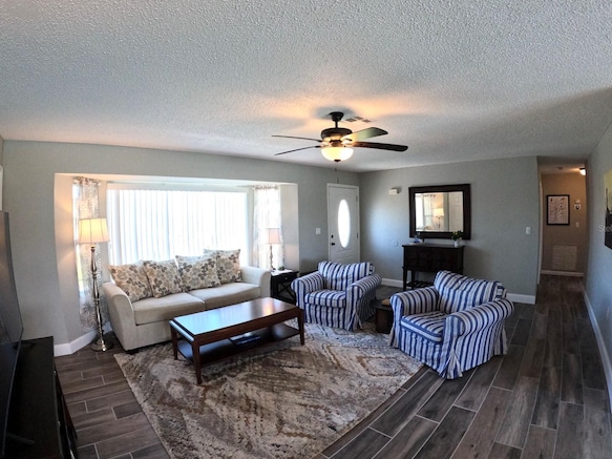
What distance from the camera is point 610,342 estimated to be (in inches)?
120

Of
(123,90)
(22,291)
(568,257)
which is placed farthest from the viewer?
(568,257)

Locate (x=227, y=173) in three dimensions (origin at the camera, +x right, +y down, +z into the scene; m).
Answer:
(-1.14, -0.80, 4.81)

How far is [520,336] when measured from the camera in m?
4.00

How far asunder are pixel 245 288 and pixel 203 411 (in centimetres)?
215

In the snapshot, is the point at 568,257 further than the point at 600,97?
Yes

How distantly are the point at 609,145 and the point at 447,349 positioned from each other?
2.60 meters

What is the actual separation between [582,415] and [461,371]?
86 cm

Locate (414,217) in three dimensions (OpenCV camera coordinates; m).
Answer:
(2.06, -0.22, 6.41)

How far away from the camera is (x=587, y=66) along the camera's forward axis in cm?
197

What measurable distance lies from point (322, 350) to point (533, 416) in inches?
75.5

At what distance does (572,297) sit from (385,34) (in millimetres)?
6102

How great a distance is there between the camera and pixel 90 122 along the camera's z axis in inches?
113

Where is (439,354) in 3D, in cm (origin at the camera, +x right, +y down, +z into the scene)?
(124, 117, 315)

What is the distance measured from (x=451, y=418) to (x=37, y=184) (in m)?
4.40

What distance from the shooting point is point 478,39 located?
5.35 feet

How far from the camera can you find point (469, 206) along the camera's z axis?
580 cm

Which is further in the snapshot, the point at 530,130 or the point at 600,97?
the point at 530,130

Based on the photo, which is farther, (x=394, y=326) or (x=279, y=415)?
(x=394, y=326)

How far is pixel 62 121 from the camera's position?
2812 mm

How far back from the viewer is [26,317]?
3436 millimetres

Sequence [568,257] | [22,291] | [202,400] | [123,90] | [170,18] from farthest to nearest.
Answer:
[568,257], [22,291], [202,400], [123,90], [170,18]

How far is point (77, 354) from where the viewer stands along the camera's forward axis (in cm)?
370
